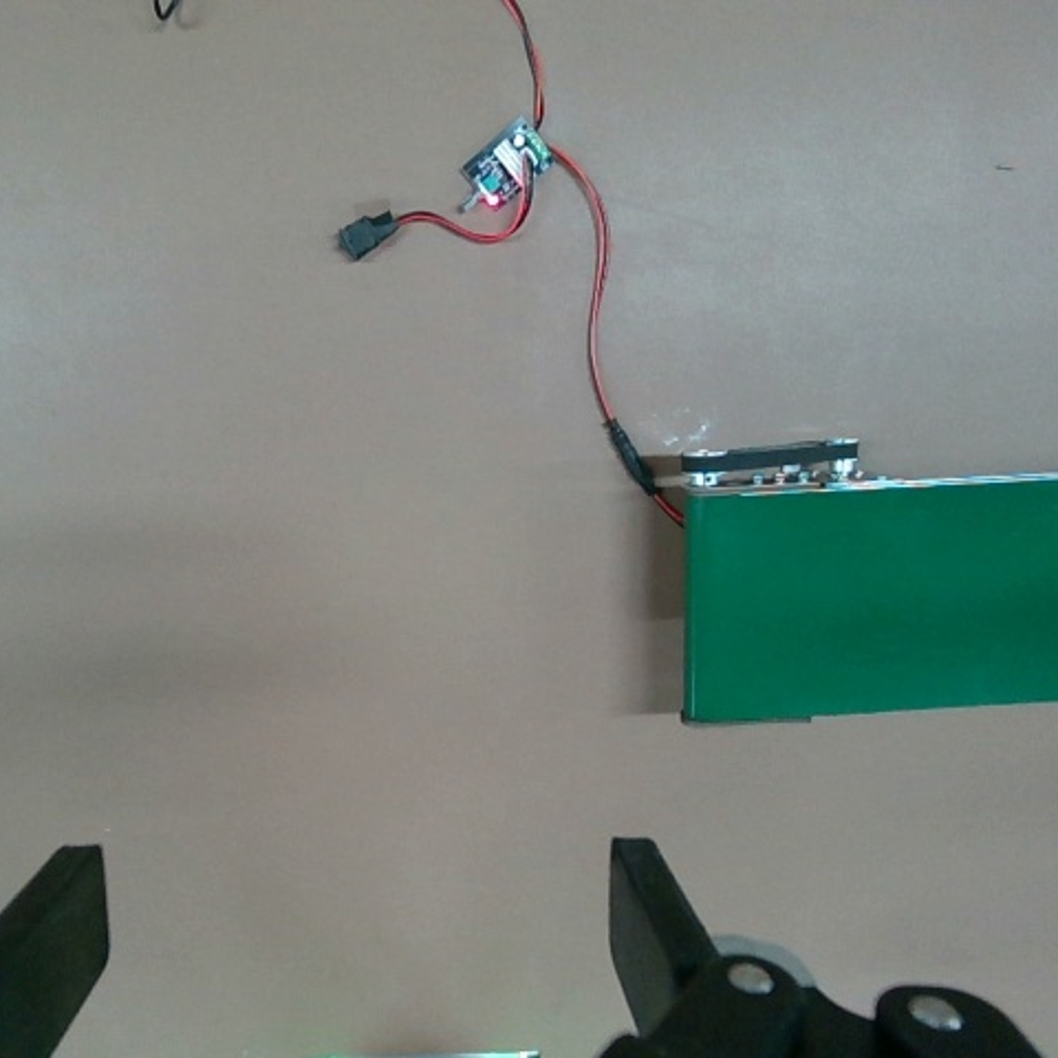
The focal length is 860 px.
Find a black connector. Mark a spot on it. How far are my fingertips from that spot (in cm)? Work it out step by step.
Where the fingertips would meet: pixel (363, 861), depth: about 16.4 cm
Black connector: pixel (369, 232), depth: about 54.8 cm
Forward = object depth - fingertip depth = 54.8 - 16.4 = 38.4 cm
Right of the fingertips: about -2.0 cm
Down from the fingertips: about -25.9 cm
Total distance = sqrt(forward^2 + right^2 + down^2) = sqrt(38.4^2 + (-2.0)^2 + (-25.9)^2) = 46.4 cm
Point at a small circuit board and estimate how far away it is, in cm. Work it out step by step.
Pixel: (494, 170)
Opposite edges: (463, 203), (540, 137)
Size in pixels = sqrt((540 - 463)^2 + (203 - 137)^2) = 101 px
Real size: about 6.2 cm
Distance from the camera = focal length * real size / size in pixels = 860 * 6.2 / 101 = 52.8 cm
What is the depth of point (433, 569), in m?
0.607
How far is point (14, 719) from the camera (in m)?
0.628
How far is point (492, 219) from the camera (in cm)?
55.9
